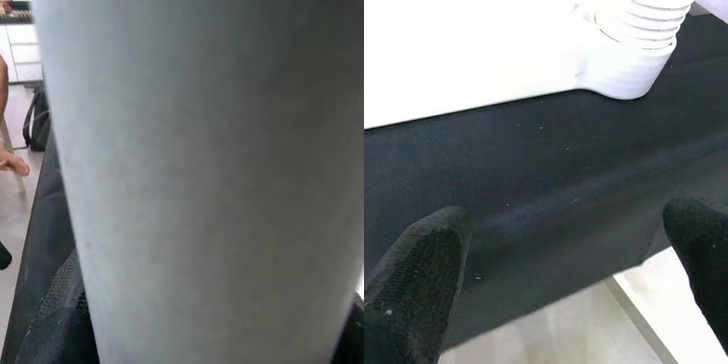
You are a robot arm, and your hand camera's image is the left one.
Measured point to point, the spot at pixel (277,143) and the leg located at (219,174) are 0.008 m apart.
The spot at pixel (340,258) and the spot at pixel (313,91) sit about 0.030 m from each other.
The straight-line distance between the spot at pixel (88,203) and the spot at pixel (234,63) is 0.031 m.
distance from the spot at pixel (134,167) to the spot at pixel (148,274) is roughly 0.019 m
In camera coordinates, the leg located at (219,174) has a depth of 0.043 m.
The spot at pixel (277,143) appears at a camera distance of 0.041 m.
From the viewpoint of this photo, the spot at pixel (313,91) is 0.039 m away.
